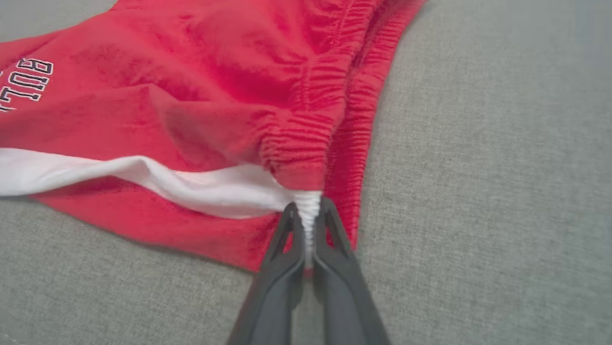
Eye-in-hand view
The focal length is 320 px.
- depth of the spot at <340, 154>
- 0.125m
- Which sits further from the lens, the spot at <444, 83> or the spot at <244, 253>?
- the spot at <444, 83>
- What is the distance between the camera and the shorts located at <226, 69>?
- 0.150m
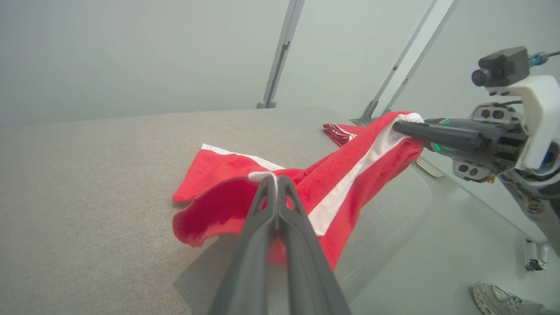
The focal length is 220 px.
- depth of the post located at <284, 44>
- 0.869m
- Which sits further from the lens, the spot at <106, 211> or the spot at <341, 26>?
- the spot at <341, 26>
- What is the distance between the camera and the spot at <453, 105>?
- 1.240m
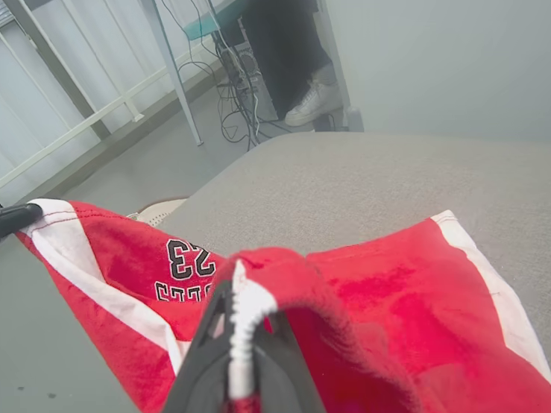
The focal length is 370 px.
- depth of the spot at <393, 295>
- 0.324m
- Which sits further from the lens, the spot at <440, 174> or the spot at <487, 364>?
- the spot at <440, 174>
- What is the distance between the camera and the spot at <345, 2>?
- 0.743m
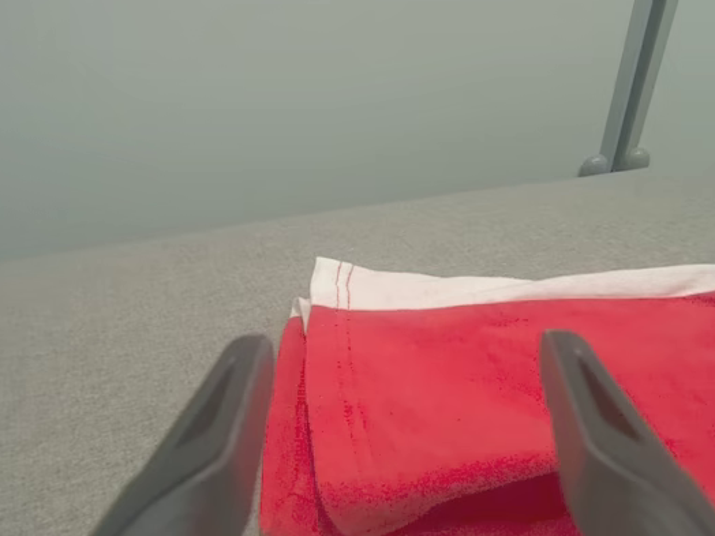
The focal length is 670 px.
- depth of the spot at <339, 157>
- 0.709m
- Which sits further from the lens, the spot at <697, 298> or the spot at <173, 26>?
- the spot at <173, 26>
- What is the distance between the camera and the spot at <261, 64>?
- 0.631m
